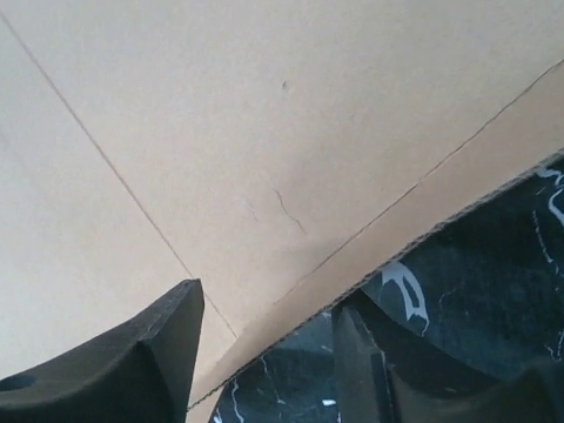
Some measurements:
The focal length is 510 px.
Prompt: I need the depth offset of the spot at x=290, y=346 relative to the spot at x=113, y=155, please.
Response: -32 mm

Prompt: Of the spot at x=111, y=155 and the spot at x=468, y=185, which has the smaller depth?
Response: The spot at x=468, y=185

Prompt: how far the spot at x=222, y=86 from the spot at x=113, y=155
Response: 76 mm

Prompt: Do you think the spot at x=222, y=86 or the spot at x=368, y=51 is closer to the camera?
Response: The spot at x=368, y=51

